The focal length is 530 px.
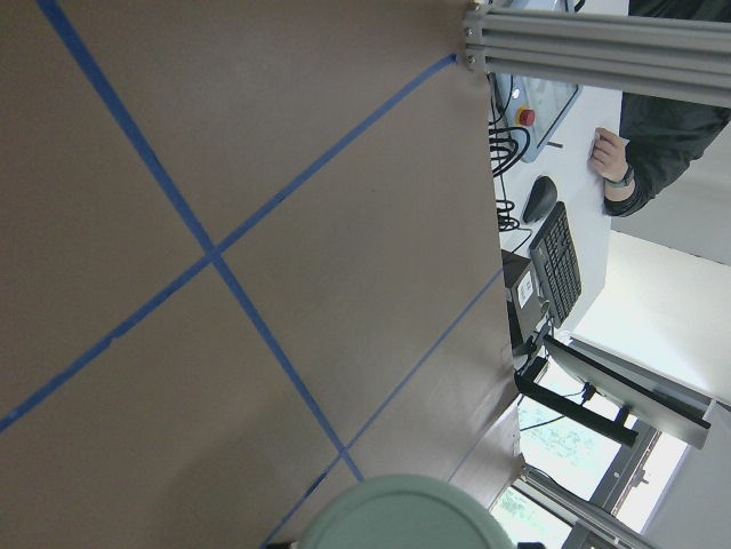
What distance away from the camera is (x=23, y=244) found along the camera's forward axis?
1.117 ft

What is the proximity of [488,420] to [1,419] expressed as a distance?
898 millimetres

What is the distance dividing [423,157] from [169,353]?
348 mm

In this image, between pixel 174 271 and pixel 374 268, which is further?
pixel 374 268

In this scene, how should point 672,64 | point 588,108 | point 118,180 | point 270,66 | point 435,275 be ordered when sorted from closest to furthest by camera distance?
point 118,180 < point 270,66 < point 672,64 < point 435,275 < point 588,108

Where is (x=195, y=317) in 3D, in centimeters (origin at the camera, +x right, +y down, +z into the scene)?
(-14.7, 3.5, 46.1)

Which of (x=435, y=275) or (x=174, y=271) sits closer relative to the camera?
(x=174, y=271)

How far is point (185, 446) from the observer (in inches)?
19.96

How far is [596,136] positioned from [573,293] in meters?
0.46

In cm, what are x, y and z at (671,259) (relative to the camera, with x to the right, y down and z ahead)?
(129.6, -7.5, 224.6)

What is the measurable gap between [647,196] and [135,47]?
1.43m

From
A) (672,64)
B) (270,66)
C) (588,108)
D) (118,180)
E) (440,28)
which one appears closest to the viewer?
(118,180)

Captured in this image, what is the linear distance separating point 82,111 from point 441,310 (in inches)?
21.63

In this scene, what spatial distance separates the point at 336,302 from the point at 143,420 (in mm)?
229

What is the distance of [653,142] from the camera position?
1.43 m

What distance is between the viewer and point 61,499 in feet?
1.41

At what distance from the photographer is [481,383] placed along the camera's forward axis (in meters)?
0.99

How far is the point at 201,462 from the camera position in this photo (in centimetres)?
53.0

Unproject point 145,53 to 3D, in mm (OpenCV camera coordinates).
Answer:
(-146, -149, 352)

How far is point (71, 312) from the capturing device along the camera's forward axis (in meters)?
0.38

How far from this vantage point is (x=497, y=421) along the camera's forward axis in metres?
1.13

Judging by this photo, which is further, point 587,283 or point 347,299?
point 587,283

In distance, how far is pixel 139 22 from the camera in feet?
1.13
